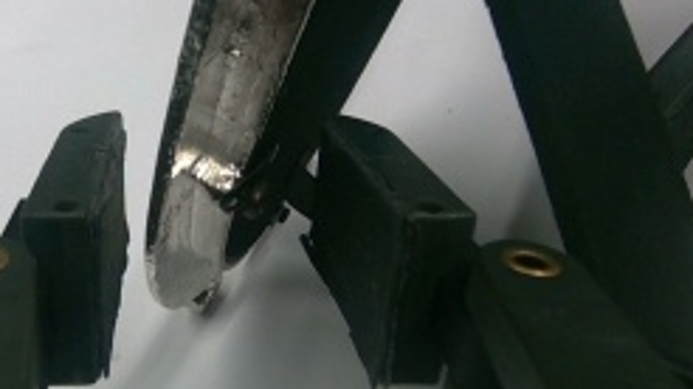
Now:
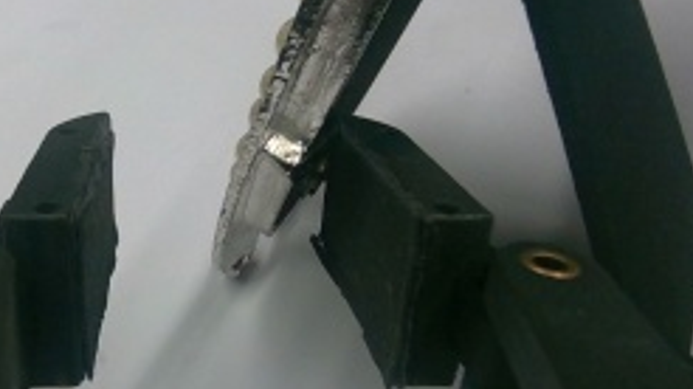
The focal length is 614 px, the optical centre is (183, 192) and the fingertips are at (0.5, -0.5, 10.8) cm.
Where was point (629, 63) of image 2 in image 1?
[610, 73]
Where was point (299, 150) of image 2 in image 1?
[231, 175]
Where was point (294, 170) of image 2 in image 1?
[225, 199]
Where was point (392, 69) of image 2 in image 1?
[370, 86]
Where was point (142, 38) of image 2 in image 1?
[113, 60]
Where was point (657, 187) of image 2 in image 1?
[648, 210]
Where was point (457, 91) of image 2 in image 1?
[439, 111]
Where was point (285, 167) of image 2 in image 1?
[215, 195]
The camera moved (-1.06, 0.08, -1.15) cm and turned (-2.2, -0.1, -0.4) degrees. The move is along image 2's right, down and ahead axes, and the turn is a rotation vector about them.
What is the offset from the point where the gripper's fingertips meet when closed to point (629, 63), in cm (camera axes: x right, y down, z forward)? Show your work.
Same point in image 1: (610, 73)
Lens distortion: small, but the parallax is too slight for a reliable depth
Estimated depth ≈ 11.4 cm
Right of the camera = (x − centre x) × depth / focal length = (629 − 183) × 11.4 / 614 = 8.3 cm
Down from the camera = (y − centre y) × depth / focal length = (63 − 192) × 11.4 / 614 = -2.4 cm
From the fingertips = (right, down, depth) − fingertips = (8.3, -2.4, 11.4) − (0.5, -0.5, 10.8) = (7.8, -1.9, 0.6) cm
Is that point where the fingertips would close? no
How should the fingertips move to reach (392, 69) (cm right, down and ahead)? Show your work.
Same point in image 1: (370, 86)
Lens distortion: small
Without the rotation = (370, 86) rotated by (2.2, 0.1, 0.4) degrees = (373, 63)
Disparity in x = 373 − 392 = -19 px
Pixels from centre = 373 − 183 = 190 px
Depth = (focal length × move right − pixels from centre × move ahead) / disparity = (614 × (-1.06) − 190 × (-1.15)) / (-19) = (-650.84 − (-218.5)) / (-19) = -432.34 / (-19) = 22.8 cm
Right of the camera = (x − centre x) × depth / focal length = (392 − 183) × 22.8 / 614 = 7.8 cm
Down from the camera = (y − centre y) × depth / focal length = (69 − 192) × 22.8 / 614 = -4.6 cm
From the fingertips = (right, down, depth) − fingertips = (7.8, -4.6, 22.8) − (0.5, -0.5, 10.8) = (7.3, -4.1, 12.0) cm
Is that point where the fingertips would close? no
